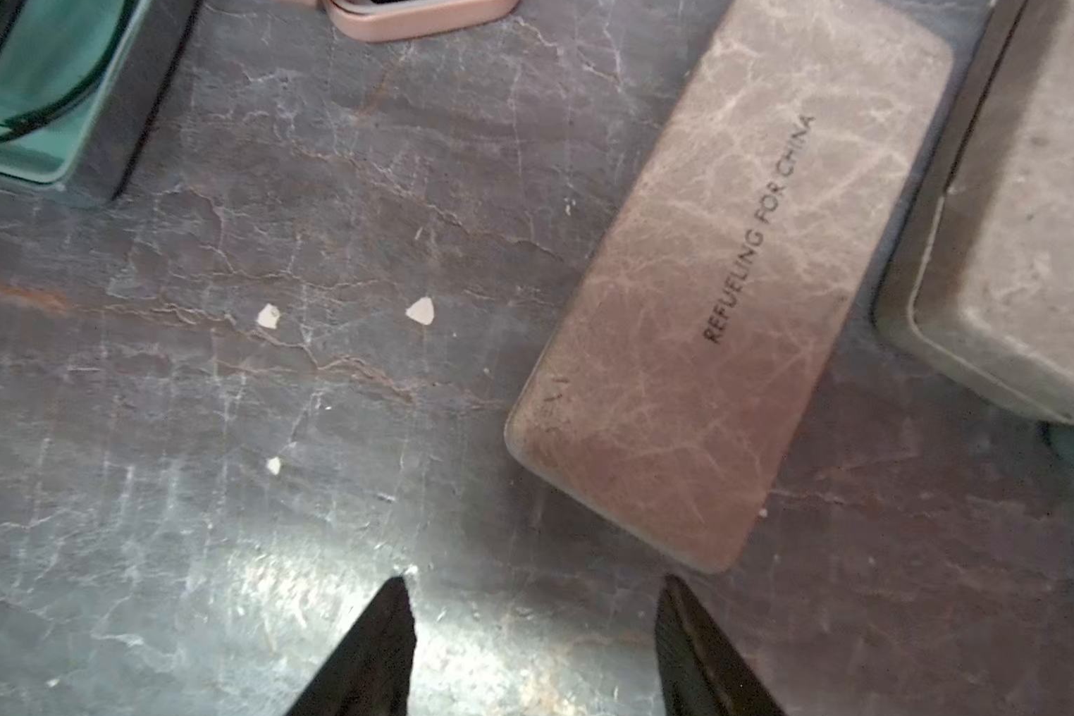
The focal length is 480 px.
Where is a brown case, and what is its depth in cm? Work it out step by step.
Position in the image: (669, 390)
Edges: (607, 517), (879, 3)
Size in the image = √((879 - 607)² + (517 - 3)²) = 582 px
Real size ≈ 15.6 cm
Distance = focal length · real size / size in the image = 480 · 15.6 / 582 = 12.9 cm
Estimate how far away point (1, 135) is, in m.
0.13
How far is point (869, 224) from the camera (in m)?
0.13
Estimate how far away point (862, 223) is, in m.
0.13
